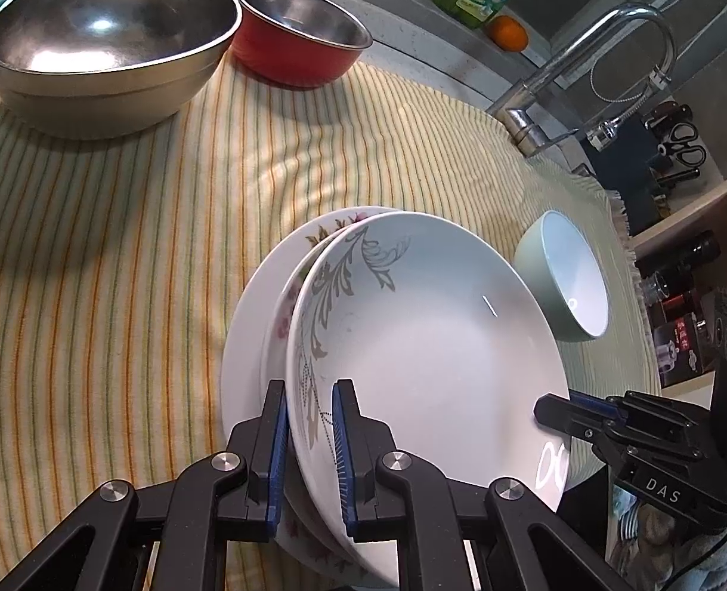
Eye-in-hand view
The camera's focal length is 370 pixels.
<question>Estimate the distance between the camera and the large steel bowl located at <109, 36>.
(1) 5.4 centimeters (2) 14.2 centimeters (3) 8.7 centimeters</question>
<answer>2</answer>
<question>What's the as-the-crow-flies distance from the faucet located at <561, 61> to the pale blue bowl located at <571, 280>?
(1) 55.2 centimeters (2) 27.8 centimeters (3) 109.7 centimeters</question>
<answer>2</answer>
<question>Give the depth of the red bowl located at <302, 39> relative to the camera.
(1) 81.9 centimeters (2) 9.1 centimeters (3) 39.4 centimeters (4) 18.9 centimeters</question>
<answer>4</answer>
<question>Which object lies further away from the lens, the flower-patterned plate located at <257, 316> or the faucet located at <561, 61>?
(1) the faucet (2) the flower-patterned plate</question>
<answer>1</answer>
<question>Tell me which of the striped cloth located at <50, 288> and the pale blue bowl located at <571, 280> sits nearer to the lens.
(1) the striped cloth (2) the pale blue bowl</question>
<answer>1</answer>
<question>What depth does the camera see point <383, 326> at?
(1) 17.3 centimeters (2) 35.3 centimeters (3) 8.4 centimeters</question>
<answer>1</answer>
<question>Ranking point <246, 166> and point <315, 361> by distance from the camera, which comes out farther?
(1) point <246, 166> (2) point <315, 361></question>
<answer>1</answer>
